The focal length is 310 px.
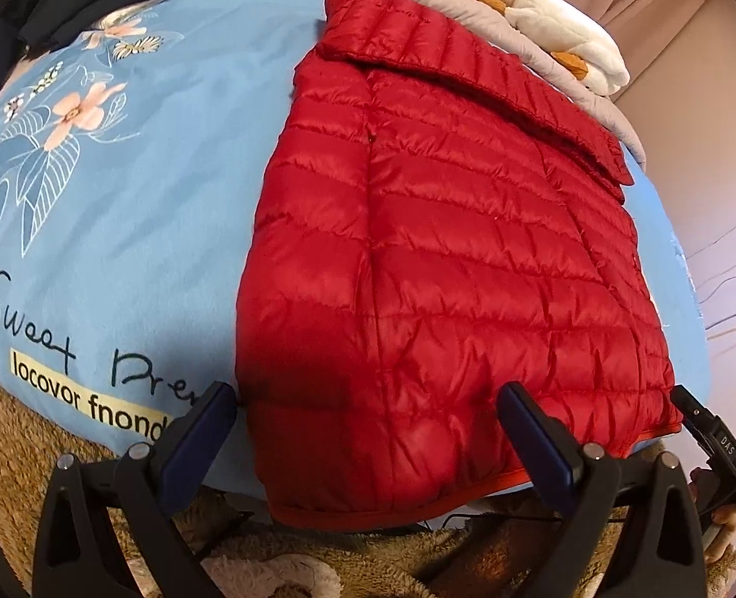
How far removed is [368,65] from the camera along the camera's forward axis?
0.210 m

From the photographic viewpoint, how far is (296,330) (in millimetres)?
107

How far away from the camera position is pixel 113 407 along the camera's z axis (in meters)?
0.093

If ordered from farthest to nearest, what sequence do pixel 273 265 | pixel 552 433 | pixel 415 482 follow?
pixel 273 265
pixel 415 482
pixel 552 433

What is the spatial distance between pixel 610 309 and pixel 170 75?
0.349m

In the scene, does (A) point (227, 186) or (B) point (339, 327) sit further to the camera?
(A) point (227, 186)

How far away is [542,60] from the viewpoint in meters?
0.528

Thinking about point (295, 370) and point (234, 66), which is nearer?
point (295, 370)

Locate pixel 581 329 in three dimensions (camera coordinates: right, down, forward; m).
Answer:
(0.118, 0.017, 0.144)

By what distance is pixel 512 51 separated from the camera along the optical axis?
51.8 cm

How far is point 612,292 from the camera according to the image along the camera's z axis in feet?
0.558

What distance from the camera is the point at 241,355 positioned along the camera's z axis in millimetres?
107

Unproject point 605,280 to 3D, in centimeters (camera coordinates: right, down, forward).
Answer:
(16.6, -1.2, 17.3)

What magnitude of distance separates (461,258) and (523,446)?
0.293 feet

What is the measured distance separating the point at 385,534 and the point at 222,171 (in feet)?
1.237

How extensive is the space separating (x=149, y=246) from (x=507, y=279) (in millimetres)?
169

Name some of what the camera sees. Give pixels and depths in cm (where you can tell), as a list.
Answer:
- brown shaggy rug [318, 574]
- blue floral bed cover [115, 207]: 11.3 cm

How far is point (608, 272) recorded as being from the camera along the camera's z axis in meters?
0.177
